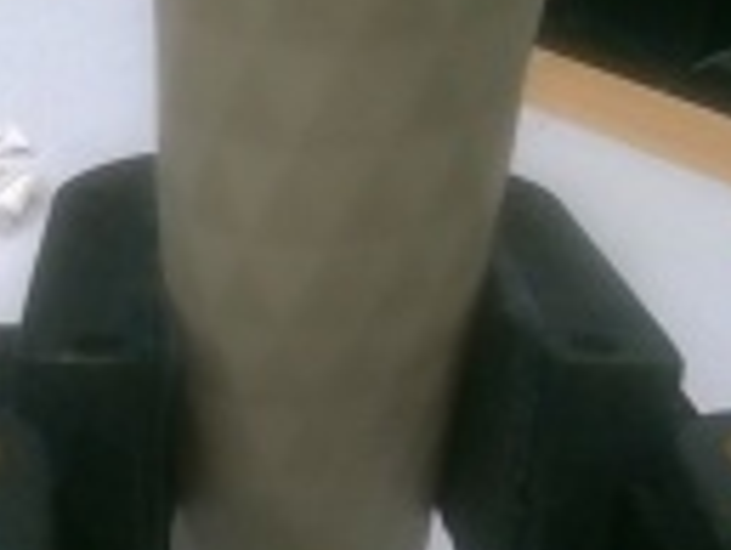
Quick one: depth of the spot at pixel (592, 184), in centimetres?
47.0
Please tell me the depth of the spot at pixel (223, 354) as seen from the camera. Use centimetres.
8.5
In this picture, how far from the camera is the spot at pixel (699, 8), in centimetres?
182.4
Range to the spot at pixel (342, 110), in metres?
0.073
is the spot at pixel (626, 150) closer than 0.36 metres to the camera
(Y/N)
N
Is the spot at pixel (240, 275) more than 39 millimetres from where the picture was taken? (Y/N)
Y
